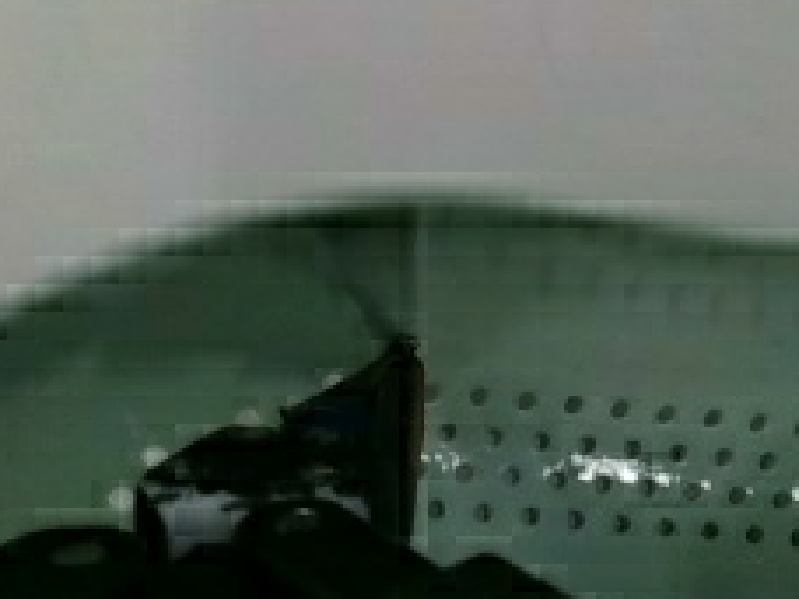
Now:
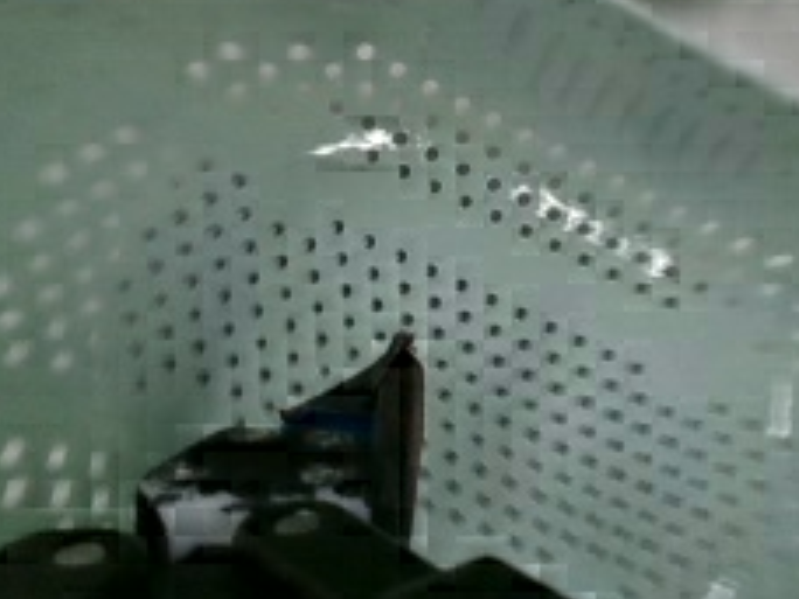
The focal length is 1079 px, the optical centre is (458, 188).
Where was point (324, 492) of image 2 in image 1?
on the gripper
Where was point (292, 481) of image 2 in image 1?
on the gripper
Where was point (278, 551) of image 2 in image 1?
on the gripper
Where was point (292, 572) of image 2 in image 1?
on the gripper
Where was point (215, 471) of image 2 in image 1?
on the gripper
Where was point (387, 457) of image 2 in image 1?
on the gripper
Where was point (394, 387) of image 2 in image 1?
on the gripper
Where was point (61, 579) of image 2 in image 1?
on the gripper
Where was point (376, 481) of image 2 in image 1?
on the gripper
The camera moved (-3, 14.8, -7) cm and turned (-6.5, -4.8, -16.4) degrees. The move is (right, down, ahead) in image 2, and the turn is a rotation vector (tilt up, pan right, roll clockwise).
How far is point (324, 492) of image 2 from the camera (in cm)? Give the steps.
Match in image 1: it moves with the camera, so can't triangulate
Depth ≈ 11.1 cm
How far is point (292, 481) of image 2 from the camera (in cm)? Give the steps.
Match in image 1: it moves with the camera, so can't triangulate
Depth ≈ 11.3 cm
